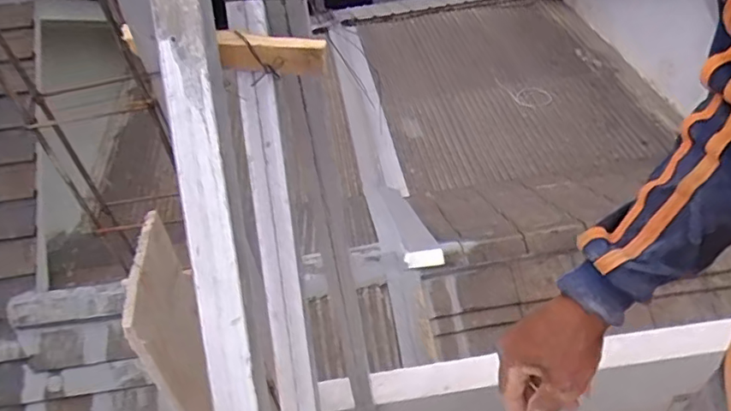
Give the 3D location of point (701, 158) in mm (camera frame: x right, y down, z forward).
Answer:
(248, -34, 426)

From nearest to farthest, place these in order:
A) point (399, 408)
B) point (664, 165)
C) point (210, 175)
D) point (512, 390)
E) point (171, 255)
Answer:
point (210, 175), point (664, 165), point (512, 390), point (171, 255), point (399, 408)

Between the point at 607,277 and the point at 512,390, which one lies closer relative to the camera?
the point at 607,277

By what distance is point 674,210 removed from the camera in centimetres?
43.1

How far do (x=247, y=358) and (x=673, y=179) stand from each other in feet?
1.151

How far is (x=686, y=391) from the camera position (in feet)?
4.795

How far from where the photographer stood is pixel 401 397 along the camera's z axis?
1.290 m

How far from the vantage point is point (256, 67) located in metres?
0.530

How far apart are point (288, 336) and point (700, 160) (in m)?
0.389

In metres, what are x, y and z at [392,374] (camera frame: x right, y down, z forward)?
(0.062, 0.387, 1.321)

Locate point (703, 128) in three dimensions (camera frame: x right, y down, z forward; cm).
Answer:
(25.1, -5.8, 42.9)

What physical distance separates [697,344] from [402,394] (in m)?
0.702

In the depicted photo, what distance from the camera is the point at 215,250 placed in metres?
0.423

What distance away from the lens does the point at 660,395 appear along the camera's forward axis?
1.475 m

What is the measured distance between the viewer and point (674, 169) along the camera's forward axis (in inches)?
17.53

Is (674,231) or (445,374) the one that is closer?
(674,231)

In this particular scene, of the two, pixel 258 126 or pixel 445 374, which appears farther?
pixel 445 374

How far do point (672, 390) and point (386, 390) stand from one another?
75.7 cm

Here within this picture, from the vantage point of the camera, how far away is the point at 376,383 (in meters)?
1.308

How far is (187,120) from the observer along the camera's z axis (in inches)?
16.23

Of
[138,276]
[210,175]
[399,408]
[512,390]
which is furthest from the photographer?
[399,408]

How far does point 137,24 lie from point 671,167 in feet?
1.429
